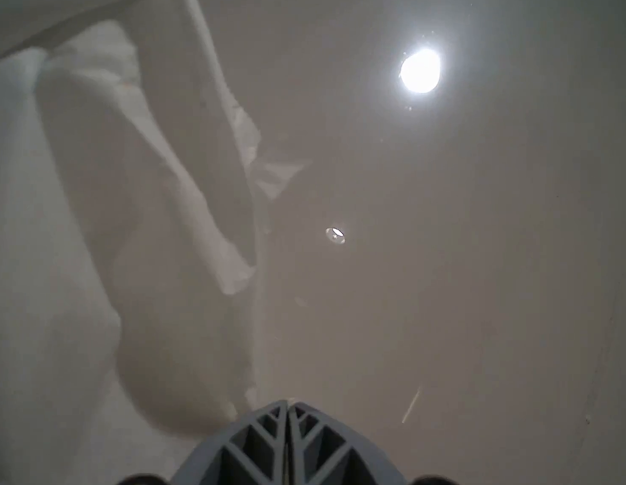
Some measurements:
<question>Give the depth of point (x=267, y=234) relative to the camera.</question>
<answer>About 141mm.</answer>
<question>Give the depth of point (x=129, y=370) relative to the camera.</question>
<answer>About 119mm.</answer>
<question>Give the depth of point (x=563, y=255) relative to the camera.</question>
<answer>About 164mm.</answer>
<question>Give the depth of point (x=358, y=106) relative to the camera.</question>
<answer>About 178mm.</answer>
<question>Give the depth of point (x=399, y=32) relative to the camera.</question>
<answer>About 209mm.</answer>
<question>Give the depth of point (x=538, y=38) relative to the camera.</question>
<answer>About 239mm.</answer>
